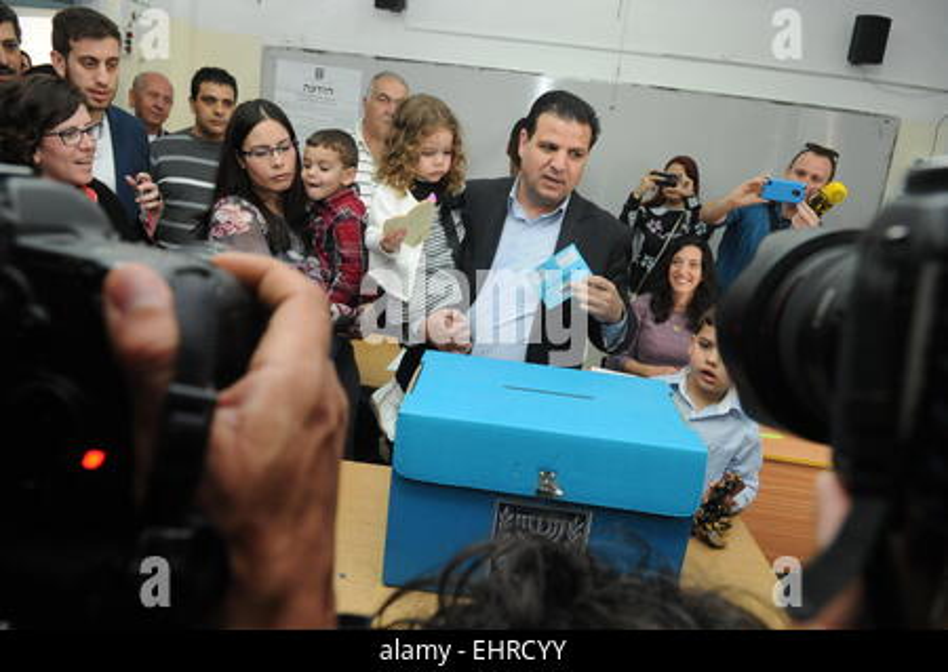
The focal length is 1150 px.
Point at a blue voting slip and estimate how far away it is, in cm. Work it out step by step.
Pixel: (561, 274)
Edges: (544, 304), (578, 249)
Apparent size = √((578 − 544)² + (304 − 249)²) = 65 px
True size ≈ 12.7 cm
Distance from the camera = focal length × true size / apparent size = 1150 × 12.7 / 65 = 224.7 cm
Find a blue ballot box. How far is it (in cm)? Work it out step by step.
Pixel: (540, 466)
Edges: (392, 466), (704, 466)
Apparent size = 704 − 392 = 312 px
True size ≈ 45.8 cm
Distance from the camera = focal length × true size / apparent size = 1150 × 45.8 / 312 = 168.8 cm
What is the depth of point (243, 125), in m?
2.75
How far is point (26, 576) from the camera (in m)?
1.06
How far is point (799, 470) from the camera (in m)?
2.58
